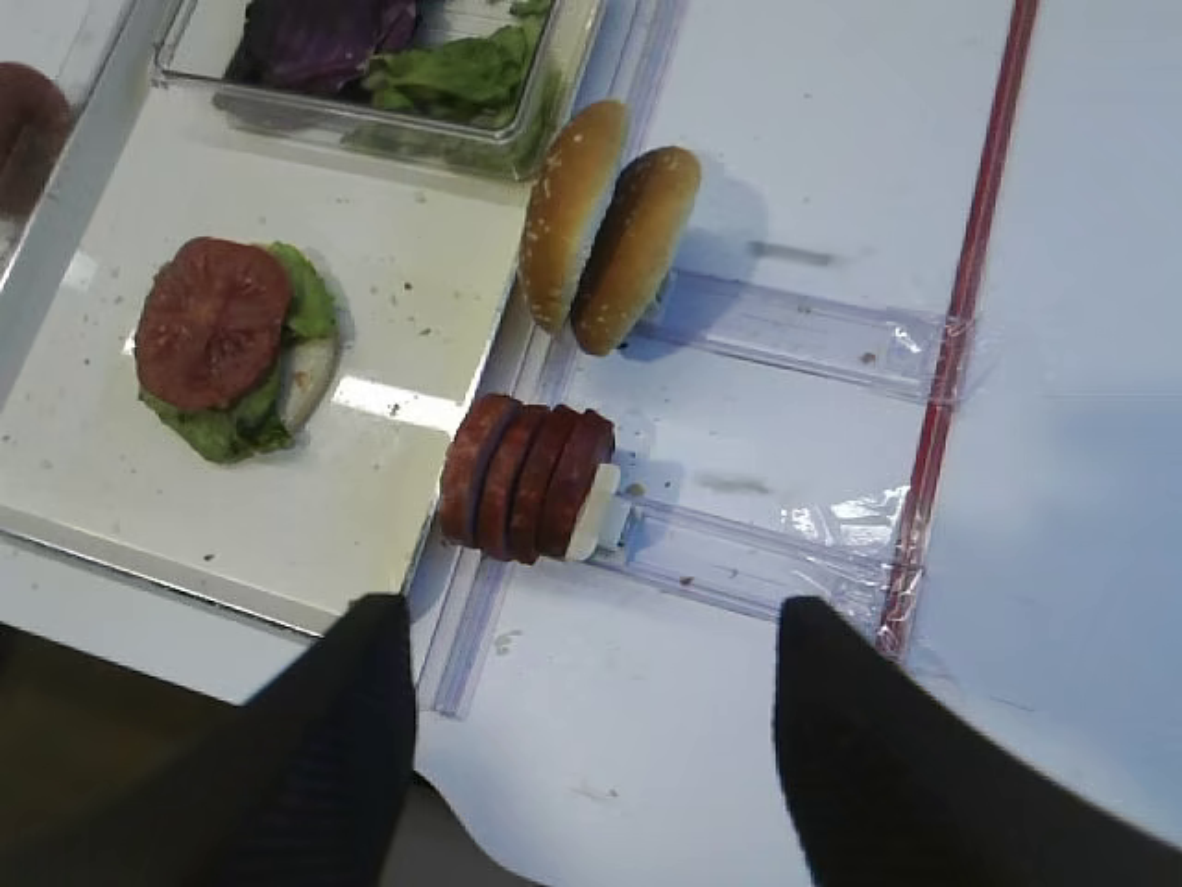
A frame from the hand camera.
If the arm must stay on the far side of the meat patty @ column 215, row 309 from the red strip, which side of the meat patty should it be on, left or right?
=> Left
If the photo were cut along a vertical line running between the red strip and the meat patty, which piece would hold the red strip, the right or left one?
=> Right
